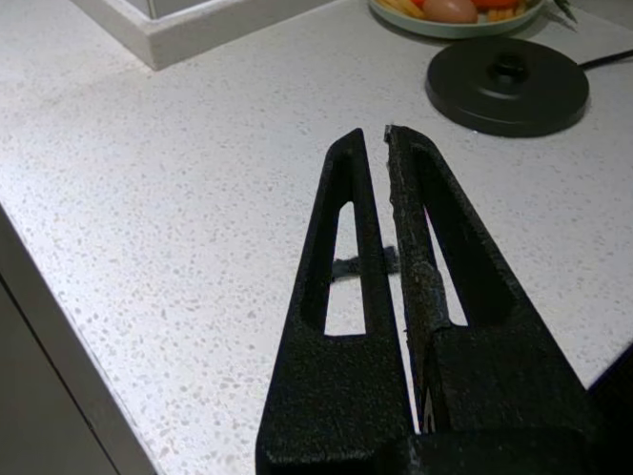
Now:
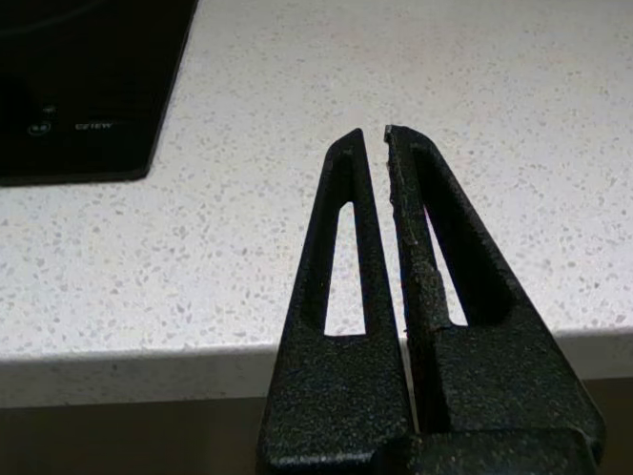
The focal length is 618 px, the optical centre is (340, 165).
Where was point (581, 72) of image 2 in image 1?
out of view
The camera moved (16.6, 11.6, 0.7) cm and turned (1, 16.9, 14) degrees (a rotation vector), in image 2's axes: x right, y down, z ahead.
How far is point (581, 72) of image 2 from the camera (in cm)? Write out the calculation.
In image 1: out of view, so can't triangulate
Depth ≈ 39.4 cm
